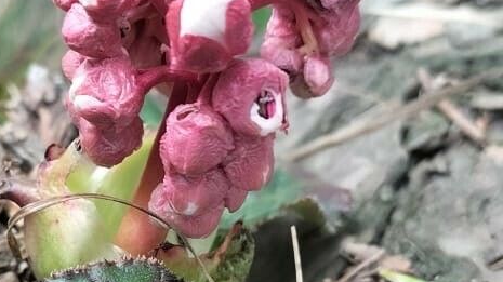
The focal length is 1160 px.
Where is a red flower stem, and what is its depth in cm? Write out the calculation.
Pixel: (134, 219)
Endpoints: (132, 254), (177, 83)
Size in the image = √((177 - 132)² + (254 - 83)²) = 177 px
Physical size ≈ 3.0 cm
Depth = focal length · physical size / size in the image = 1160 · 3.0 / 177 = 19.7 cm
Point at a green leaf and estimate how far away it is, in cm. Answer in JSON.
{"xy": [221, 271], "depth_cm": 20.0}
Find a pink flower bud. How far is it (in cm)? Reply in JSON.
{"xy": [208, 25], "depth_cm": 16.8}
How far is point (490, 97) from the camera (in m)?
0.276
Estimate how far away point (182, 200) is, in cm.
18.5
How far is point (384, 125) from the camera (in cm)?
27.8
